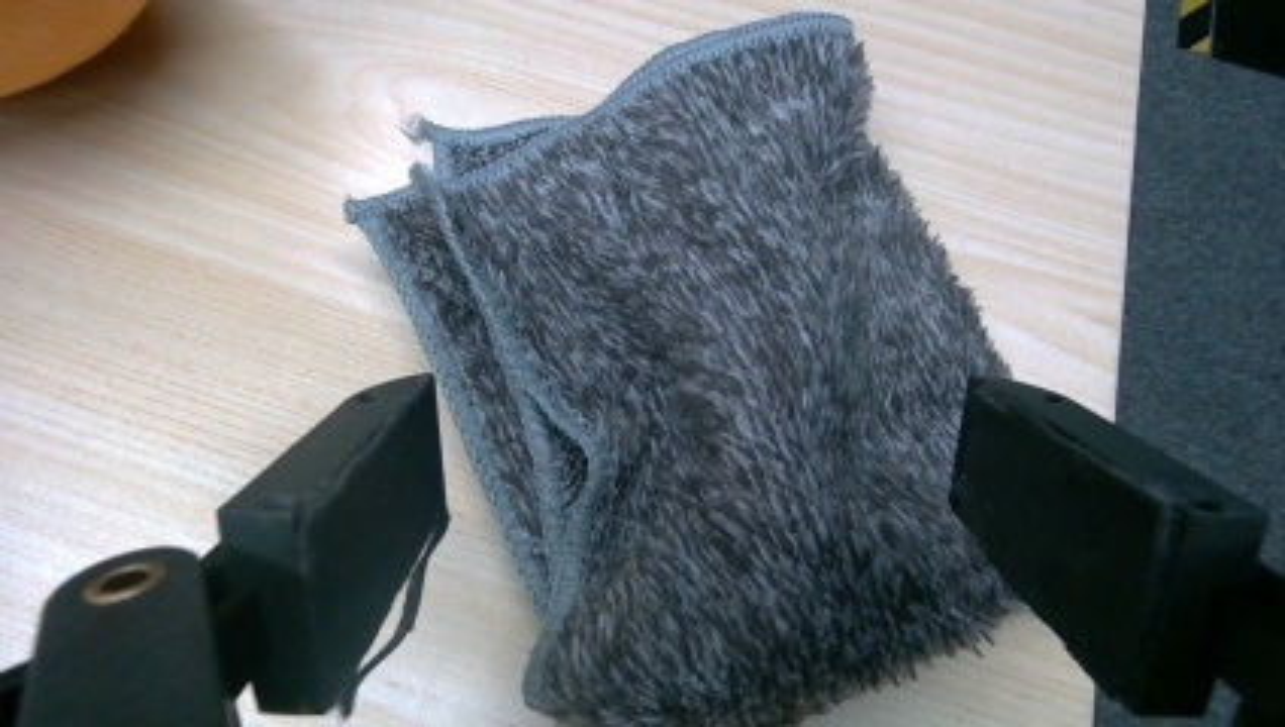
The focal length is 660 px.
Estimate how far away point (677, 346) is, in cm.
13.5
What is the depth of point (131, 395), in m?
0.159
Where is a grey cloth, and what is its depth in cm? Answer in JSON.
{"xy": [713, 349], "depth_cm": 13.0}
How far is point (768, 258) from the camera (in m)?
0.137
